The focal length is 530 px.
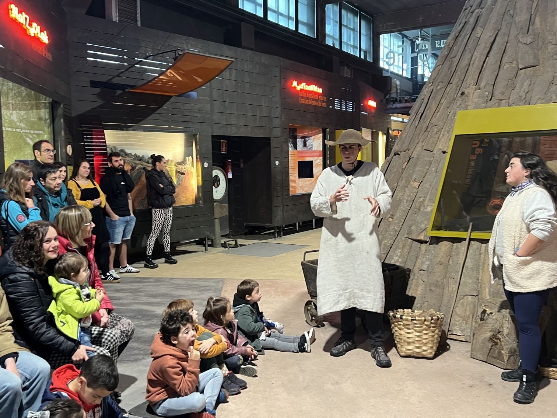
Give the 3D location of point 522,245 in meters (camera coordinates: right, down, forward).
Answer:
(1.67, 0.25, 3.69)

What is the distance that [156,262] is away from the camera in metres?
9.11

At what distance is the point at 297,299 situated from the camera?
6439 mm

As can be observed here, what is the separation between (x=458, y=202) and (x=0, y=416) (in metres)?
4.34

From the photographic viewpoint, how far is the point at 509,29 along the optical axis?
634 centimetres

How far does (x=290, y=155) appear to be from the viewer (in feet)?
42.5

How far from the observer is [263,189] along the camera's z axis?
40.9ft

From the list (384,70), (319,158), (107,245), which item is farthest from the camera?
(384,70)

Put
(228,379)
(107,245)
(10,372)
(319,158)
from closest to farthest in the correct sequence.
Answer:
(10,372) < (228,379) < (107,245) < (319,158)

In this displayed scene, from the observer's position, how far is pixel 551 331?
437cm

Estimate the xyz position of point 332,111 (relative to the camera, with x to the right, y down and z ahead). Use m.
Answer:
(1.45, -2.65, 14.47)

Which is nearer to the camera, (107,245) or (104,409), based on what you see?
(104,409)

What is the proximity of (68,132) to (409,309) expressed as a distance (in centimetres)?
571

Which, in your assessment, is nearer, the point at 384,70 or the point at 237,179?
the point at 237,179

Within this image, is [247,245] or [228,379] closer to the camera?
[228,379]

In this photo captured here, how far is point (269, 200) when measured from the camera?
1241cm

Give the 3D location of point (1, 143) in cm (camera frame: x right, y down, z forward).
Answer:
(-283, -67, 532)

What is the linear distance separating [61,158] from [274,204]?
5.80m

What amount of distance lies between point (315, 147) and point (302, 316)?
8.63m

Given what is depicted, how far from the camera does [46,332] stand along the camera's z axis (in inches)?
127

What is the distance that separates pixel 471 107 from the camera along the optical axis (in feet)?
19.0

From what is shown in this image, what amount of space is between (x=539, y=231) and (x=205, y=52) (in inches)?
317

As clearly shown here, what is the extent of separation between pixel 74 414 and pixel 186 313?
1189 millimetres
